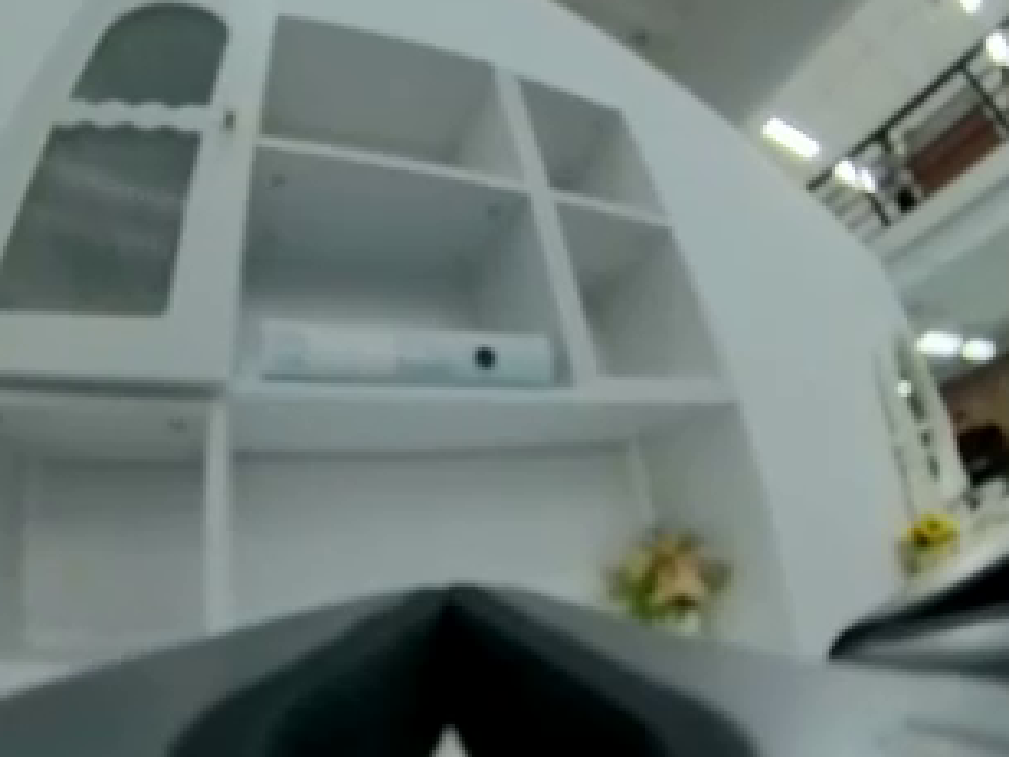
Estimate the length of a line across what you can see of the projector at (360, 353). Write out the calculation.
Real size ≈ 32.7 cm
Opposite edges: (253, 349), (554, 363)
Apparent size = sqrt((554 - 253)^2 + (363 - 349)^2) = 301 px
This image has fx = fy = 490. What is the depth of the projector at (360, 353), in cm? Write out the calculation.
Distance = focal length * real size / apparent size = 490 * 32.7 / 301 = 53.2 cm
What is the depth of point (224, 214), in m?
0.489
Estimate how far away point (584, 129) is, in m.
0.976
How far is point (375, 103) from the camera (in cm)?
87.6
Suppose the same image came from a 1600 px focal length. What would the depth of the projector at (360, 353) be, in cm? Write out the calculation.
Distance = focal length * real size / apparent size = 1600 * 32.7 / 301 = 173.8 cm
